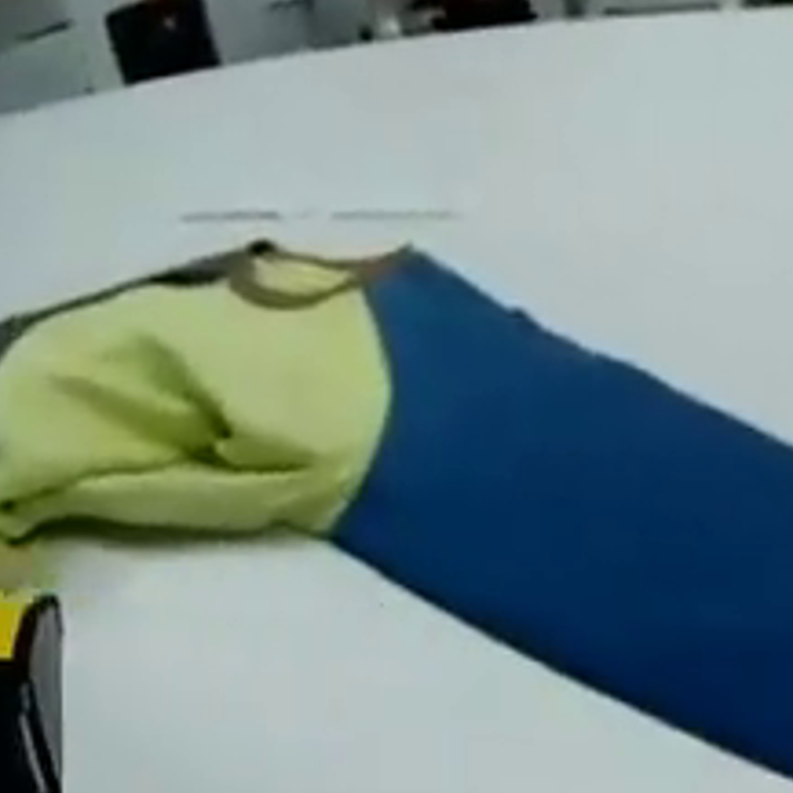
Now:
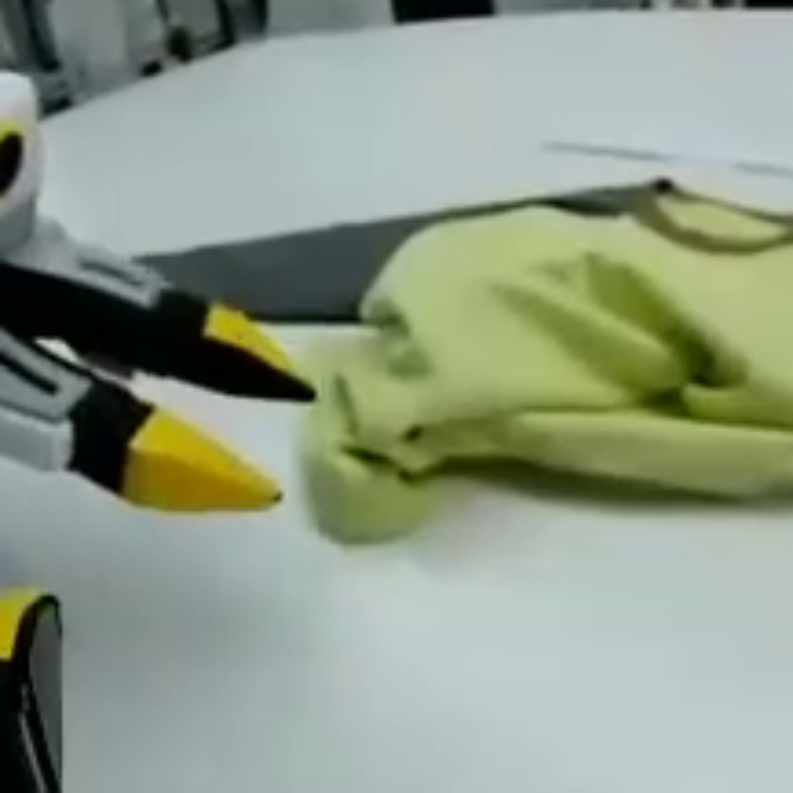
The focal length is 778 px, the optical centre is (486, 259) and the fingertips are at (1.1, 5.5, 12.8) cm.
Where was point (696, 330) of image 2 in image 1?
[206, 394]
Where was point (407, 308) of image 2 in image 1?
out of view
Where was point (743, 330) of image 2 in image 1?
[247, 387]
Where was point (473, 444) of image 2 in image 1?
[56, 508]
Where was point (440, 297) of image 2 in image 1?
[12, 393]
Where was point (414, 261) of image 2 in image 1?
[11, 362]
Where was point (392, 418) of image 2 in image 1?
out of view
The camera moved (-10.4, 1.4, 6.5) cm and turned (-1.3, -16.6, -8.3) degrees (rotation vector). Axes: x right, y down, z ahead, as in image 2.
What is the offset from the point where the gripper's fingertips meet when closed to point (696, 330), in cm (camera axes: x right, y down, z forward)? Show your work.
Match in image 1: (206, 394)
Lens distortion: too large to triangulate
Depth by eye: about 26.4 cm
Right of the camera: about 7.3 cm
Down from the camera: about 2.5 cm
From the fingertips = (right, down, depth) - fingertips = (7.3, 2.5, 26.4) - (1.1, 5.5, 12.8) = (6.2, -3.0, 13.6) cm
Would closing now pinch that exact spot? no
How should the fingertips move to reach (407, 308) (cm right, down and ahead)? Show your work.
Match in image 1: out of view, so can't triangulate
Depth by eye: about 28.0 cm
Right of the camera = (x - centre x) * depth / focal length = (407 - 486) * 28.0 / 778 = -2.8 cm
Down from the camera = (y - centre y) * depth / focal length = (308 - 259) * 28.0 / 778 = 1.8 cm
From the fingertips = (right, down, depth) - fingertips = (-2.8, 1.8, 28.0) - (1.1, 5.5, 12.8) = (-3.9, -3.7, 15.2) cm
Would closing now pinch that exact spot? no
